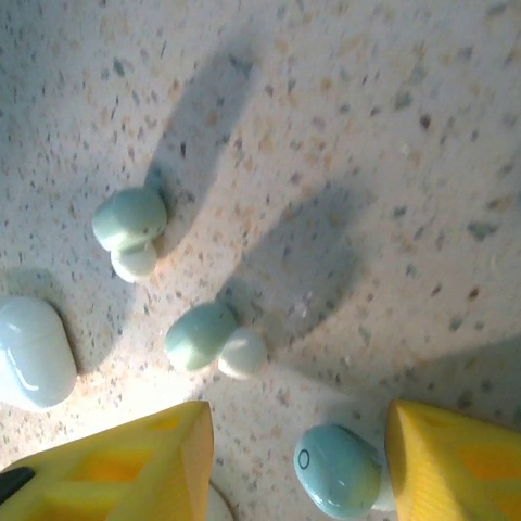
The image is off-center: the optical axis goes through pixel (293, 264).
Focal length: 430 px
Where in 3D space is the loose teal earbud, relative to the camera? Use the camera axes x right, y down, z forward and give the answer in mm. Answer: [10, 44, 91]
